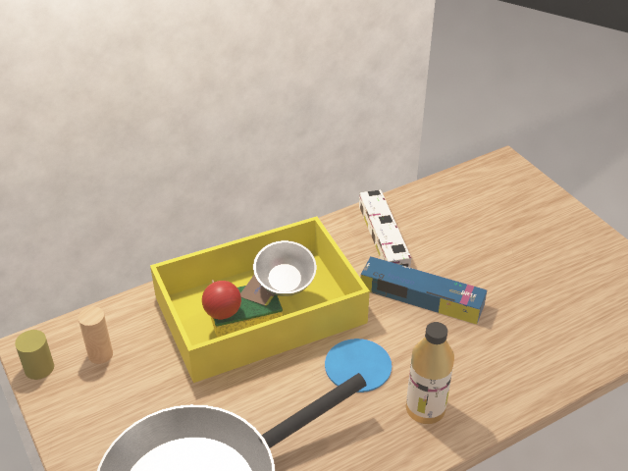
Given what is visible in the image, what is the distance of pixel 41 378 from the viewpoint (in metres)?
1.334

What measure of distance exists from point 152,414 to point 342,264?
0.399 metres

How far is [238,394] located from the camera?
1312 millimetres

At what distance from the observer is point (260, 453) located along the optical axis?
1.198 meters

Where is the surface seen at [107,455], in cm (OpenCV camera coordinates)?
(-28.2, 30.1, 118.2)

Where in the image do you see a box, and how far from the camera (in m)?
(424,289), 1.426 m

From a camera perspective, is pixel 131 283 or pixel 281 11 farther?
pixel 131 283

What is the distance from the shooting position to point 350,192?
2.089 m

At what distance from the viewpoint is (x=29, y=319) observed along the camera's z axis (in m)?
1.805

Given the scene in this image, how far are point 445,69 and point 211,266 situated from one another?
7.910ft

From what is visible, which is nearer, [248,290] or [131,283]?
[248,290]

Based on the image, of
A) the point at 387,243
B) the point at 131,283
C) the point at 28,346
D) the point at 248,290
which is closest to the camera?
the point at 28,346

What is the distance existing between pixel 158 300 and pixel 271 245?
0.212 meters

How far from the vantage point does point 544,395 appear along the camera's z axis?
4.304ft

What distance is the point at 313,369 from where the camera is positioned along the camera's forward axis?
1.349 metres

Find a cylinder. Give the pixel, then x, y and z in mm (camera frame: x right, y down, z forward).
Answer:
[34,354], at (-418, 179, 1298)

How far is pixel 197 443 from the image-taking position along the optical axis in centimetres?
124.3

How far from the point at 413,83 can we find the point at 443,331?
3.062 feet

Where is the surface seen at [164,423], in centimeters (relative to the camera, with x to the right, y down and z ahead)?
(-21.4, 26.9, 123.8)
